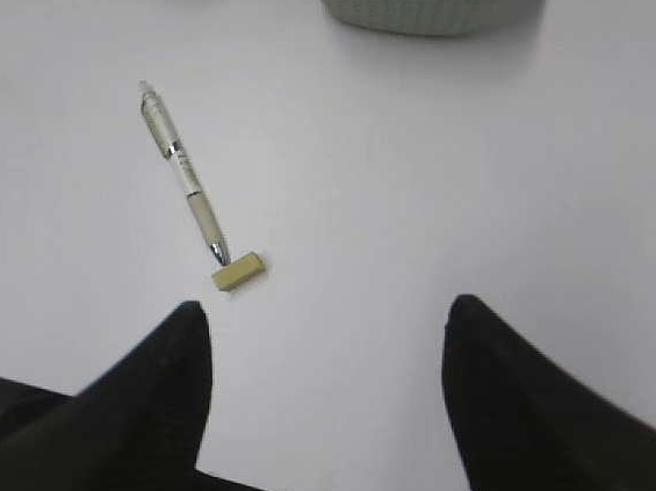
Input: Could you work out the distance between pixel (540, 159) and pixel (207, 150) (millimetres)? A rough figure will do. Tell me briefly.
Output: Best guess: 228 mm.
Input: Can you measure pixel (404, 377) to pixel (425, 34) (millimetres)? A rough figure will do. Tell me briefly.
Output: It's about 233 mm.
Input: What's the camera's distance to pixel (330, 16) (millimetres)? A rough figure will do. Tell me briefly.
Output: 403 mm or so.
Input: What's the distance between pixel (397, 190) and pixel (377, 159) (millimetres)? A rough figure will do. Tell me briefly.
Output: They're about 26 mm apart.
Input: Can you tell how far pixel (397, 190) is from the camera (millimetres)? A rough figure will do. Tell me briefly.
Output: Roughly 386 mm from the viewpoint.
